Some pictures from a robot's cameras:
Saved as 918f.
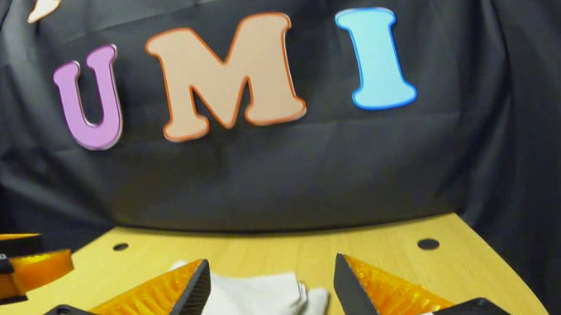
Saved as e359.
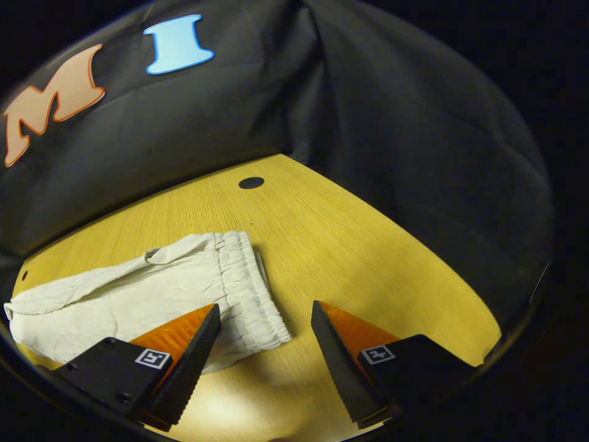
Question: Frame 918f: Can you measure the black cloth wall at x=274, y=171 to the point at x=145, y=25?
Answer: approximately 555 millimeters

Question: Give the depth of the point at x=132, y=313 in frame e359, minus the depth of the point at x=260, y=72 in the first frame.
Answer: -440 millimeters

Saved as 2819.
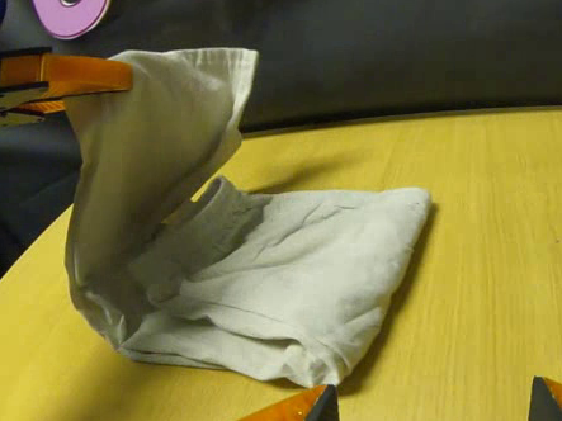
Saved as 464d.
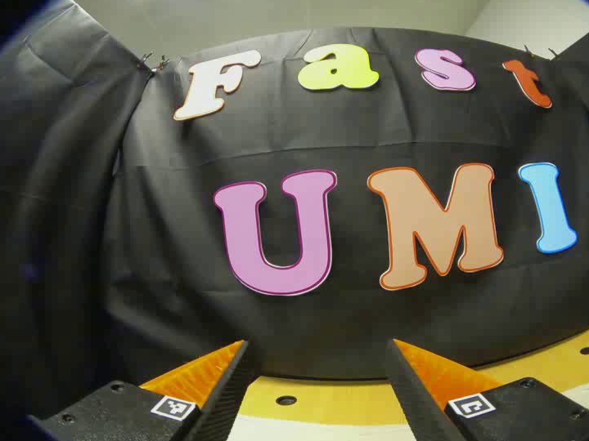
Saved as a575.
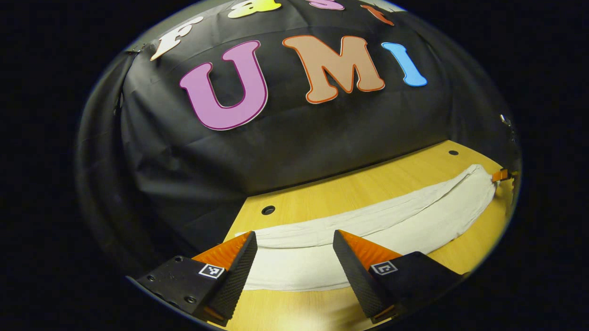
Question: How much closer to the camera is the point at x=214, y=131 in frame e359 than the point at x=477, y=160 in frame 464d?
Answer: 156 millimeters

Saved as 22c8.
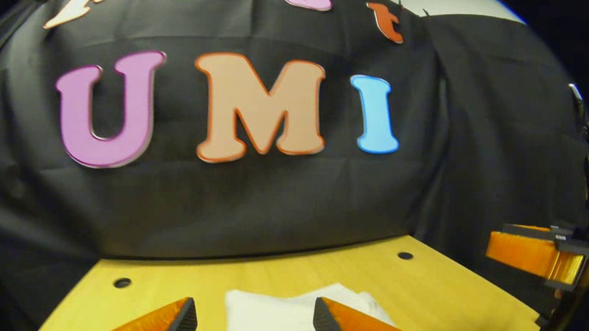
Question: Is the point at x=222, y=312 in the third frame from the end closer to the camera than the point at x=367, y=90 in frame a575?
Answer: no

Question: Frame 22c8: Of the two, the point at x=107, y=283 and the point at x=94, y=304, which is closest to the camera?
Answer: the point at x=94, y=304

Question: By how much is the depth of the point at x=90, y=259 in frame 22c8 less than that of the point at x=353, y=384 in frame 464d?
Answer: 159 millimeters

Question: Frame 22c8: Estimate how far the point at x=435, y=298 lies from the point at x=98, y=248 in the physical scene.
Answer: approximately 941 millimeters

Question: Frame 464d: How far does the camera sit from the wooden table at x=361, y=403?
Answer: approximately 489 millimeters

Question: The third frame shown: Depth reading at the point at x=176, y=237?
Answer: approximately 392 millimeters

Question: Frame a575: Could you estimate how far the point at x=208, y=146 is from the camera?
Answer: approximately 455 millimeters

